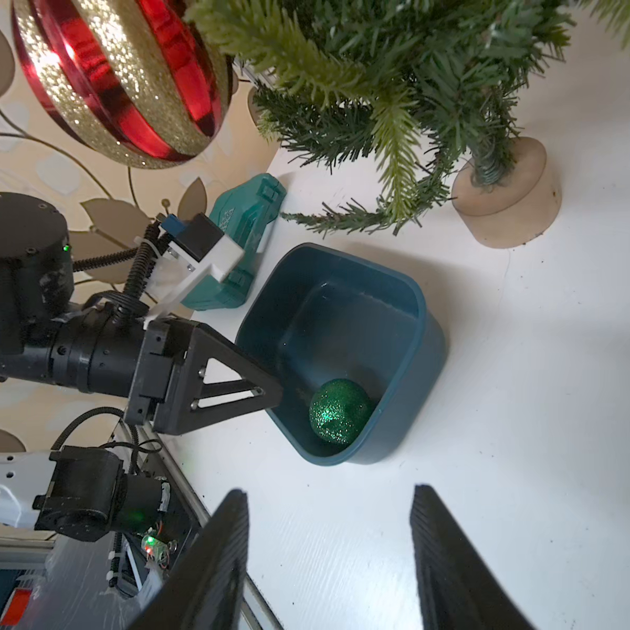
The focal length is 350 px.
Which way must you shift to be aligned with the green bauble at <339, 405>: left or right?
Right
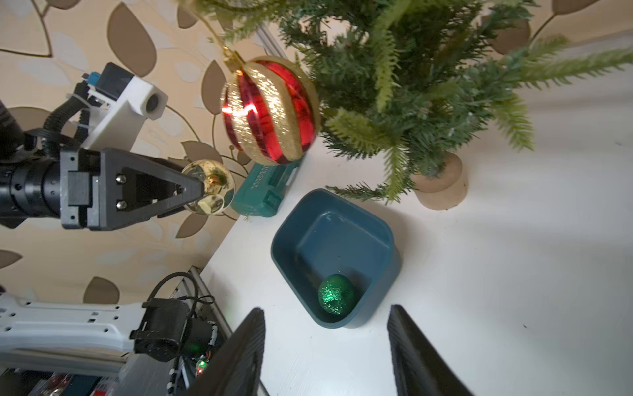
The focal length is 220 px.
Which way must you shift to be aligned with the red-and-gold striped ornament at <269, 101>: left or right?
Left
